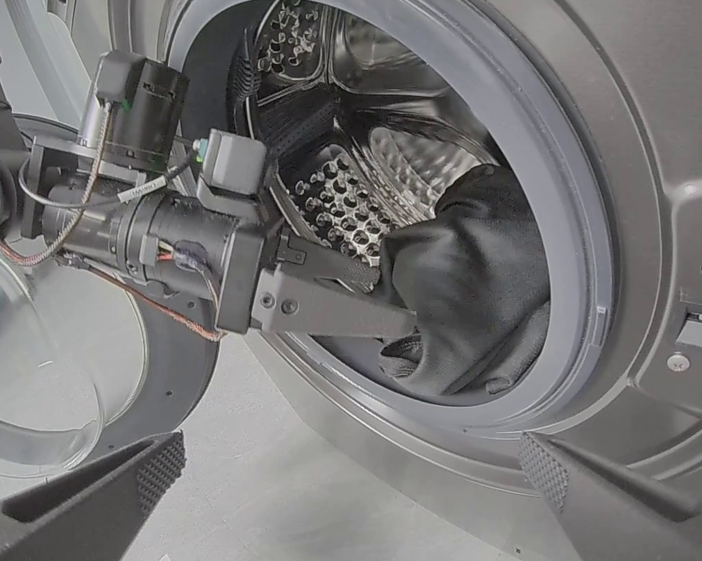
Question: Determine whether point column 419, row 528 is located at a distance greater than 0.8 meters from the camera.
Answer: Nope.

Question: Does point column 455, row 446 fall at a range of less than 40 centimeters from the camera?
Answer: Yep.

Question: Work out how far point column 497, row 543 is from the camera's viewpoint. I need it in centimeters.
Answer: The camera is 39.8 centimeters from point column 497, row 543.

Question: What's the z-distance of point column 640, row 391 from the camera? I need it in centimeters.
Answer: Somewhere near 12.1 centimeters.

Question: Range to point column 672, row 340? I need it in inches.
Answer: Its depth is about 4.0 inches.

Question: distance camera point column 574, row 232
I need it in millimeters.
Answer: I'd say 103 millimeters.

